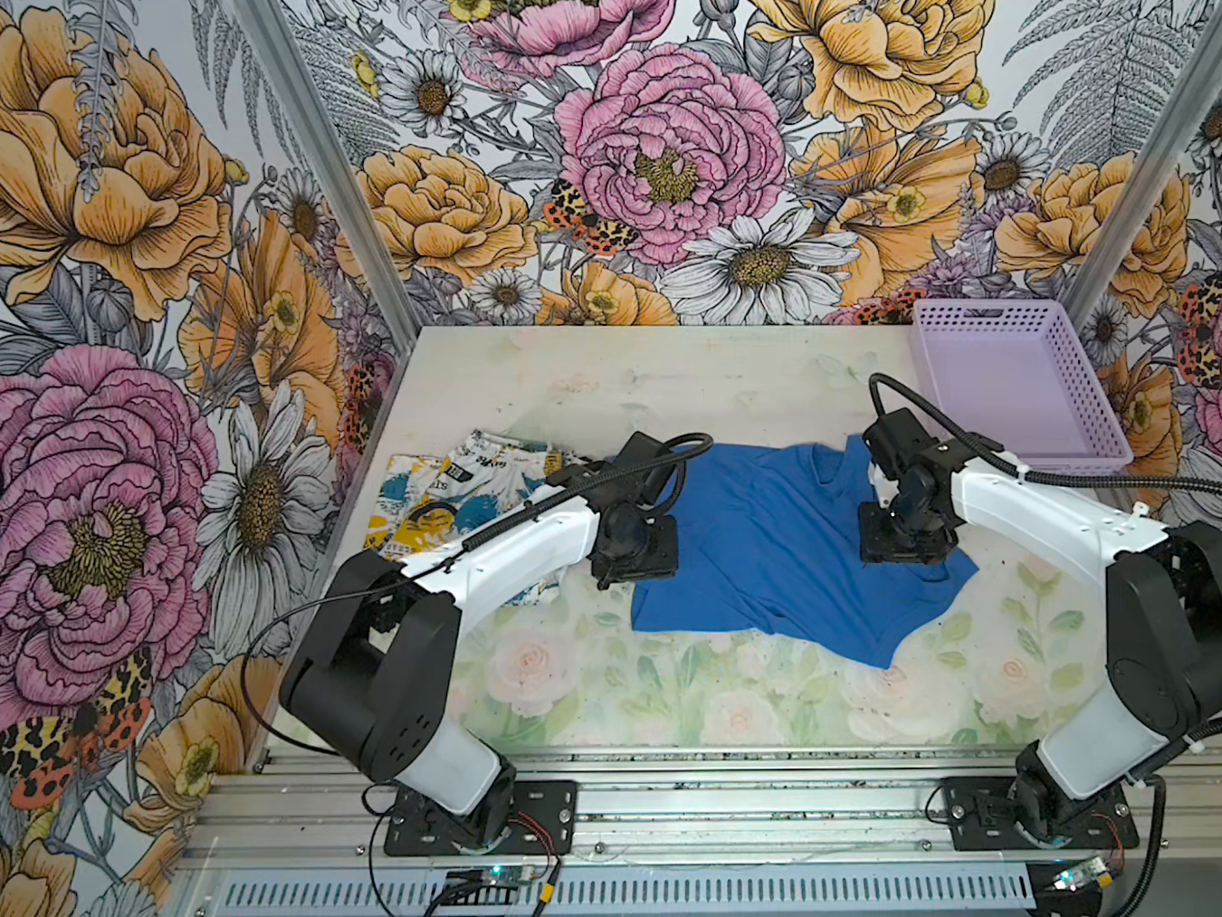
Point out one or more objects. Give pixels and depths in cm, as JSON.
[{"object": "white slotted cable duct", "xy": [220, 892], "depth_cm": 71.9}]
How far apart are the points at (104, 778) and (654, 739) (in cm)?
53.0
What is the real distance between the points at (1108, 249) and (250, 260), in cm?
124.7
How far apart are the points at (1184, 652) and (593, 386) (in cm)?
88.5
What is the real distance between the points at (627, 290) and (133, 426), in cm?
71.5
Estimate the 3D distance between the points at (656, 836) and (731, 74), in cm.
93.6
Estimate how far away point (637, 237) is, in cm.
113.0
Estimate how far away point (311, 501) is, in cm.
97.9
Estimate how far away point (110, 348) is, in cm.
65.0
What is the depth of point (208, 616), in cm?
77.6
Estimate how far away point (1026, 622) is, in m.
0.902
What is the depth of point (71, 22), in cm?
61.0
